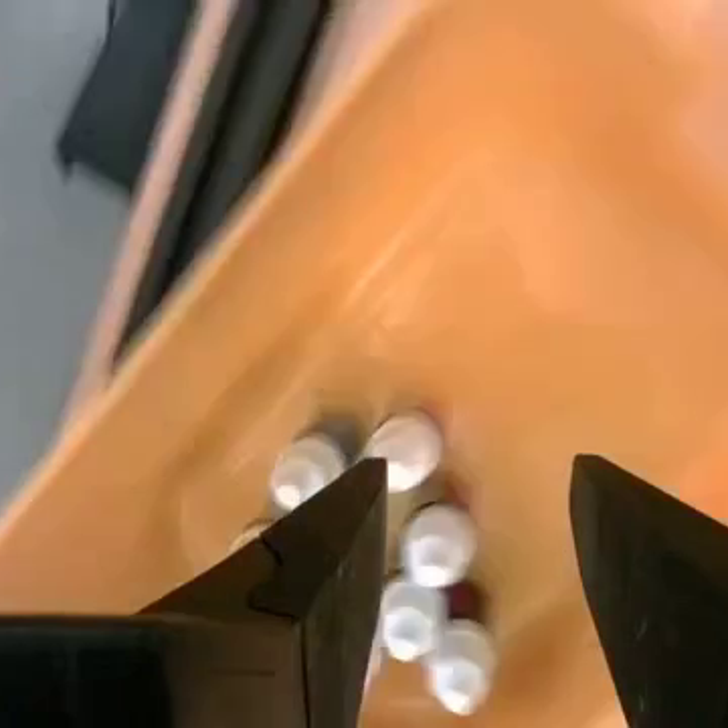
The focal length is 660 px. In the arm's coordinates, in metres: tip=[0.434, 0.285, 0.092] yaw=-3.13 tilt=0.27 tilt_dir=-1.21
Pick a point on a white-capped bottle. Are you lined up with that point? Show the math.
White-capped bottle: pixel (413, 605)
Spot straight below the gripper: (489, 406)
Gap right in the image ≈ -0.020 m
Gap up in the image ≈ -0.048 m
Image right, in the arm's axes = (cos(yaw), sin(yaw)) = (cos(-3.13), sin(-3.13)) = (-1.000, -0.012)
Image up, in the arm's axes = (-sin(yaw), cos(yaw)) = (0.012, -1.000)
Move = gap right × image right + gap up × image up = -0.020 × (-1.000, -0.012) + (-0.048) × (0.012, -1.000) = (0.019, 0.048) m
New position = tip + move = (0.434, 0.285) + (0.019, 0.048) = (0.453, 0.333) m
Length of the move = √(0.019² + 0.048²) = 0.052 m
Lined up (within 0.02 m)? 0.052 ≥ 0.02, so no
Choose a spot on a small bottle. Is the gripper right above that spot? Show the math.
Small bottle: pixel (405, 441)
Spot straight below the gripper: (489, 406)
Gap right in the image ≈ -0.023 m
Gap up in the image ≈ -0.008 m
Image right, in the arm's axes = (cos(yaw), sin(yaw)) = (cos(-3.13), sin(-3.13)) = (-1.000, -0.012)
Image up, in the arm's axes = (-sin(yaw), cos(yaw)) = (0.012, -1.000)
Move = gap right × image right + gap up × image up = -0.023 × (-1.000, -0.012) + (-0.008) × (0.012, -1.000) = (0.023, 0.008) m
New position = tip + move = (0.434, 0.285) + (0.023, 0.008) = (0.457, 0.293) m
Length of the move = √(0.023² + 0.008²) = 0.024 m
Lined up (within 0.02 m)? 0.024 ≥ 0.02, so no
